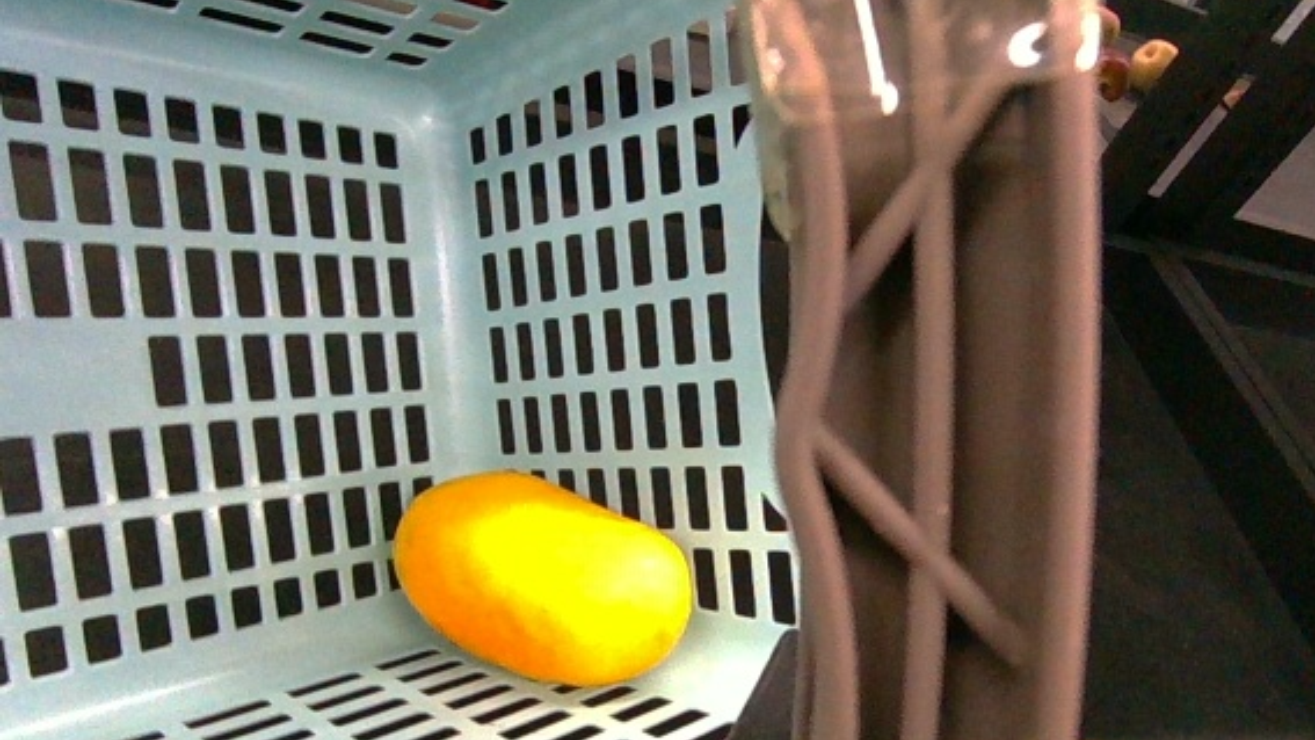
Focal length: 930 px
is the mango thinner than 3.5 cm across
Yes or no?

No

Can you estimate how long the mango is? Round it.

10 cm

